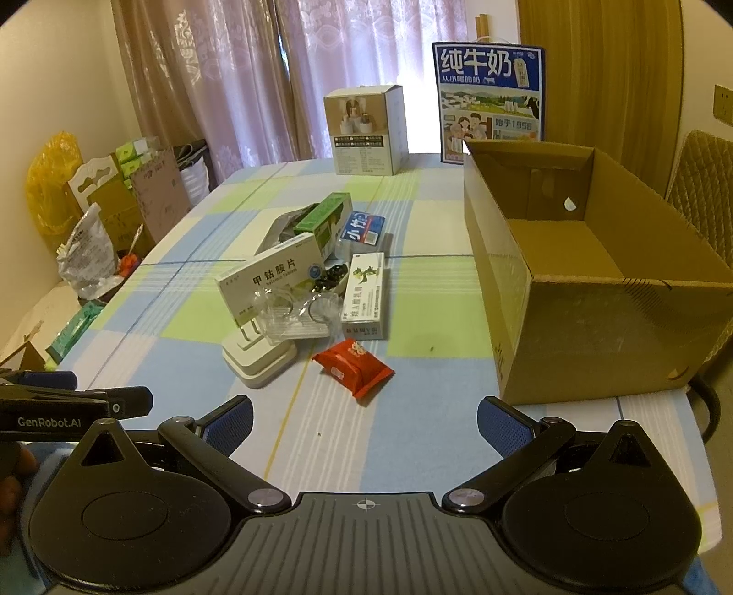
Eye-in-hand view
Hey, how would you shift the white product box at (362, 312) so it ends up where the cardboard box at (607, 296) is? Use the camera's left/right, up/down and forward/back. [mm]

153 millimetres to the right, 9 millimetres up and 162 millimetres back.

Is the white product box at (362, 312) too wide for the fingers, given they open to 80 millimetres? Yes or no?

No.

